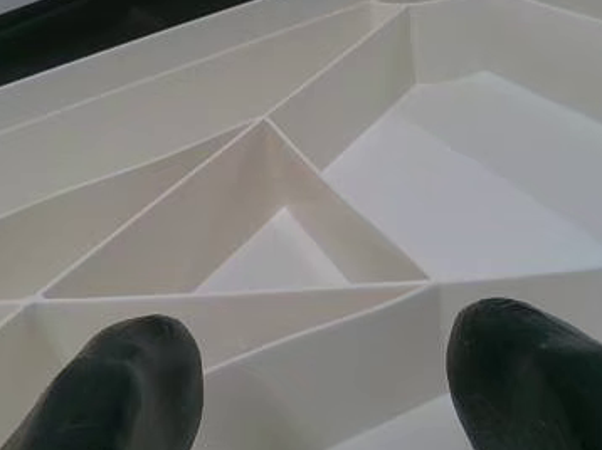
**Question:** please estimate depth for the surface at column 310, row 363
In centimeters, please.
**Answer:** 13.8 cm.

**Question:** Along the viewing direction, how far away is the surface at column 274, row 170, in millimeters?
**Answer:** 233 mm.

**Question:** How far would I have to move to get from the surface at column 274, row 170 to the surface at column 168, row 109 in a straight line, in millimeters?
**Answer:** 64 mm.

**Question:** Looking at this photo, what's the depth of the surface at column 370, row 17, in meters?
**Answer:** 0.299 m.

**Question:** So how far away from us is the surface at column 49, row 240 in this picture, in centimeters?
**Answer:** 21.1 cm.

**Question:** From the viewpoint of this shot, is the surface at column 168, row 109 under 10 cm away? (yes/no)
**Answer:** No.

